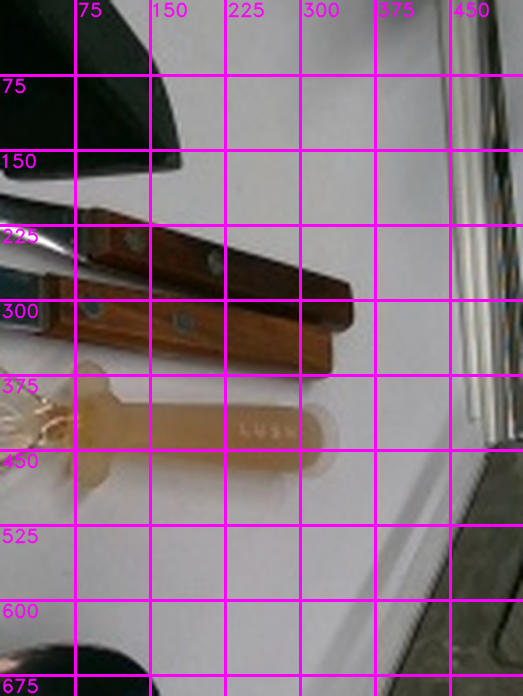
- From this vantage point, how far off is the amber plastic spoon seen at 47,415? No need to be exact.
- Around 16 cm
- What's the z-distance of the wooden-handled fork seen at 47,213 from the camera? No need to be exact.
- Around 17 cm
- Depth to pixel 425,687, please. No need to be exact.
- Around 23 cm
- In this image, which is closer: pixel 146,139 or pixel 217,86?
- Pixel 146,139
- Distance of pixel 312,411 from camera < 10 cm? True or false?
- False
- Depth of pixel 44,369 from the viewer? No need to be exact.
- Around 17 cm
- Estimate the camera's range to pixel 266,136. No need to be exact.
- Around 25 cm
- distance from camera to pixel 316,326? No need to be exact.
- Around 23 cm
